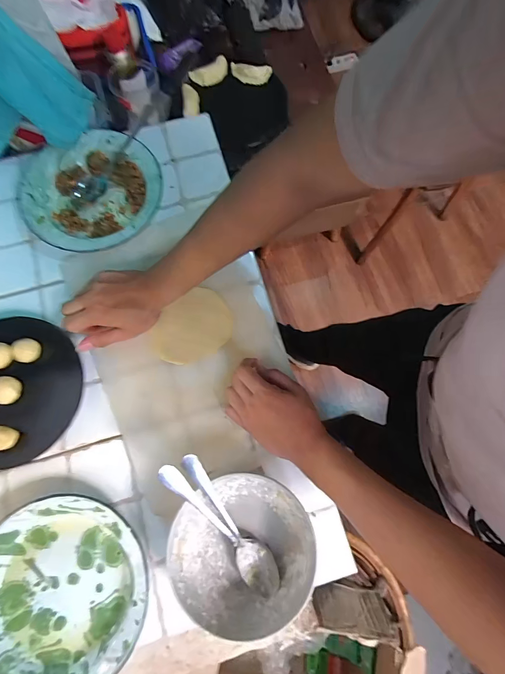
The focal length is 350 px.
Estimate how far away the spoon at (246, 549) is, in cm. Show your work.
Opposite edges: (170, 465), (273, 595)
True size across the view: about 19.6 cm
Size in pixels = sqrt((273 - 170)^2 + (595 - 465)^2) = 166 px
Depth = focal length * true size / size in pixels = 350 * 19.6 / 166 = 41.3 cm
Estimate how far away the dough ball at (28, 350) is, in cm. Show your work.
Opposite edges: (11, 350), (42, 350)
True size across the view: about 4.3 cm
Size in pixels = 42 - 11 = 31 px
Depth = focal length * true size / size in pixels = 350 * 4.3 / 31 = 48.5 cm
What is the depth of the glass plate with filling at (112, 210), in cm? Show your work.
Opposite edges: (16, 191), (163, 191)
True size across the view: about 23.4 cm
Size in pixels = 163 - 16 = 147 px
Depth = focal length * true size / size in pixels = 350 * 23.4 / 147 = 55.7 cm
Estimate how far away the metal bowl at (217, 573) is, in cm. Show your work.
Opposite edges: (241, 473), (241, 641)
True size across the view: about 20.3 cm
Size in pixels = 641 - 473 = 168 px
Depth = focal length * true size / size in pixels = 350 * 20.3 / 168 = 42.3 cm
